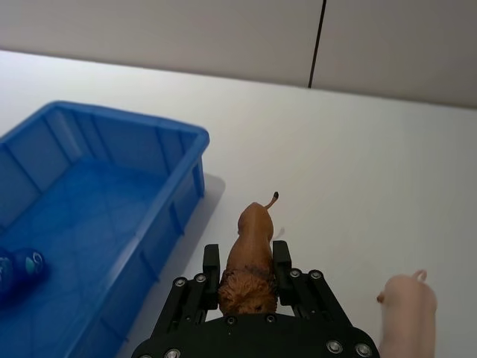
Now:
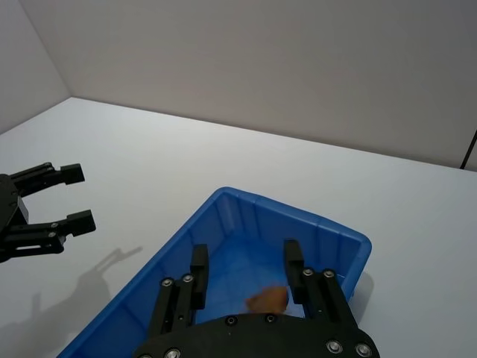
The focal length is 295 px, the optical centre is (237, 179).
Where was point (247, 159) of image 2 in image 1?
[104, 91]
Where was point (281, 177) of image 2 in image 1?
[140, 105]
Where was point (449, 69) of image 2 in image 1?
out of view
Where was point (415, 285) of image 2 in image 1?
[262, 181]
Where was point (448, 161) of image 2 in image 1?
[296, 81]
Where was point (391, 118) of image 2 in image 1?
[245, 40]
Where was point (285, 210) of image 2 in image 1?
[125, 116]
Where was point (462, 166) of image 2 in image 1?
[309, 84]
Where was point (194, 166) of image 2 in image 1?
[39, 102]
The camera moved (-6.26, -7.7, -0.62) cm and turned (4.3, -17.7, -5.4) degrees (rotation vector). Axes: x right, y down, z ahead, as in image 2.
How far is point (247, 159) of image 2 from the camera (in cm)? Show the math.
Match in image 1: (104, 91)
Lens distortion: small
Corrected for the turn = (104, 91) rotated by (-4.3, 17.7, 5.4) degrees = (211, 114)
Parallax in y = 114 - 159 = -45 px
Pixels from centre = 114 - 179 = -65 px
Depth = (focal length × move down - pixels from centre × move ahead) / parallax = (295 × (-7.7) - (-65) × (-0.62)) / (-45) = (-2271.5 - 40.3) / (-45) = -2311.8 / (-45) = 51.4 cm
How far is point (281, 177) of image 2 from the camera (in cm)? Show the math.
Match in image 1: (140, 105)
Lens distortion: small
Corrected for the turn = (140, 105) rotated by (-4.3, 17.7, 5.4) degrees = (241, 127)
Parallax in y = 127 - 177 = -50 px
Pixels from centre = 127 - 179 = -52 px
Depth = (focal length × move down - pixels from centre × move ahead) / parallax = (295 × (-7.7) - (-52) × (-0.62)) / (-50) = (-2271.5 - 32.24) / (-50) = -2303.74 / (-50) = 46.1 cm
